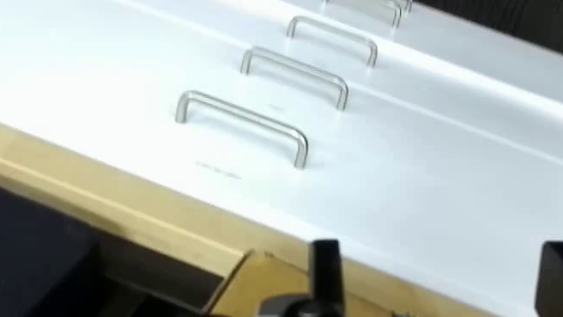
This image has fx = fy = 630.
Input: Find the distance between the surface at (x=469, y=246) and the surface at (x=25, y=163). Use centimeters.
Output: My estimate is 32.3 cm.
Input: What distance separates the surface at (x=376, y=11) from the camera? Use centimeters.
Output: The camera is 92.0 cm from the surface at (x=376, y=11).
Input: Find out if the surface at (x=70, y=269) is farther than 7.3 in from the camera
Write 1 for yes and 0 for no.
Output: 1
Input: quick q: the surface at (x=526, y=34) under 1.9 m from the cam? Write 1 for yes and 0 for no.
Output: 1
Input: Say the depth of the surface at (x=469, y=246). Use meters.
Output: 0.472 m, roughly.
